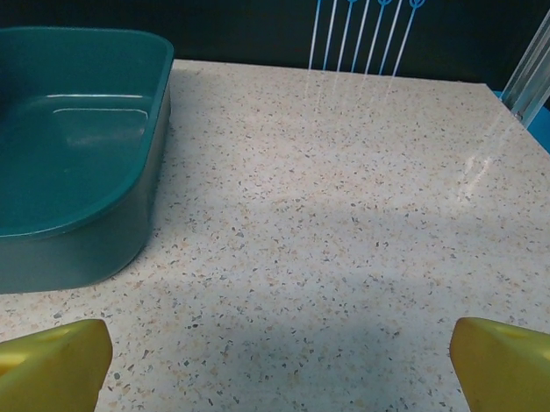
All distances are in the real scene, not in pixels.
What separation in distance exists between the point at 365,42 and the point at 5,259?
1.376 ft

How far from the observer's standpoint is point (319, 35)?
16.37 inches

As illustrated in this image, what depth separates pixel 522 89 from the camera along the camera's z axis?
430 mm

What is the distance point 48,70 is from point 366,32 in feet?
1.125

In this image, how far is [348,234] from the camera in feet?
0.791

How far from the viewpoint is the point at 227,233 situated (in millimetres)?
234

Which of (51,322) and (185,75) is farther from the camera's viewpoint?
(185,75)

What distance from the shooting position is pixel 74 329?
0.272 ft

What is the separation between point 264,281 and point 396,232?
10.4 centimetres

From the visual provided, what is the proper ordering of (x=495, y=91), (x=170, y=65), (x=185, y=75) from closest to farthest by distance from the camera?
(x=170, y=65) < (x=185, y=75) < (x=495, y=91)

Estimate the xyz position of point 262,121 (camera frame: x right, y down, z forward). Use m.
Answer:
(-0.012, -0.083, 0.338)

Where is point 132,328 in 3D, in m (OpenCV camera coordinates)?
(-0.076, 0.065, 0.182)

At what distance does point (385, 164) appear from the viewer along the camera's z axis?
0.994 feet

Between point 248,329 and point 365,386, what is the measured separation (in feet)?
0.216

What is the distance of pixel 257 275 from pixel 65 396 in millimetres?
141

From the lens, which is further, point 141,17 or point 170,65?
point 141,17

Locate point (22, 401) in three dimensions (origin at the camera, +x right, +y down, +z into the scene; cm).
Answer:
(-4.7, 3.7, 6.4)

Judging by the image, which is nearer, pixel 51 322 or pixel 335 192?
pixel 51 322

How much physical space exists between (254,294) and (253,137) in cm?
16.5

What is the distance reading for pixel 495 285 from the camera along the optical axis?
0.219 meters

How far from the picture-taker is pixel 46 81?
0.317 meters

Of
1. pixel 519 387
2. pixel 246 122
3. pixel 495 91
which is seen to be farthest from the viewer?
pixel 495 91

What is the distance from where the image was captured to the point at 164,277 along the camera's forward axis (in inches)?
8.10
